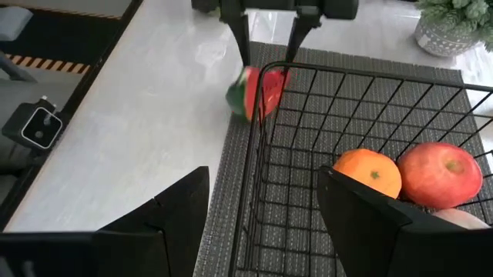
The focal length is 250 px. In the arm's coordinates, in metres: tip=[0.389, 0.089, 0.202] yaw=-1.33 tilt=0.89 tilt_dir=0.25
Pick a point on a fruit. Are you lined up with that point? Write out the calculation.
Fruit: pixel (441, 171)
Where the gripper would land if lowered straight down: (256, 242)
Offset right in the image: about 0.193 m
Offset up in the image: about 0.061 m
Image right, in the arm's axes = (cos(yaw), sin(yaw)) = (cos(-1.33), sin(-1.33)) = (0.238, -0.971)
Image up, in the arm's axes = (-sin(yaw), cos(yaw)) = (0.971, 0.238)
Move = offset right * image right + offset up * image up = 0.193 * (0.238, -0.971) + 0.061 * (0.971, 0.238) = (0.105, -0.173) m
New position = tip + move = (0.389, 0.089) + (0.105, -0.173) = (0.494, -0.084) m
Length of the move = sqrt(0.105^2 + (-0.173)^2) = 0.202 m
Lined up (within 0.02 m)? 0.202 >= 0.02, so no
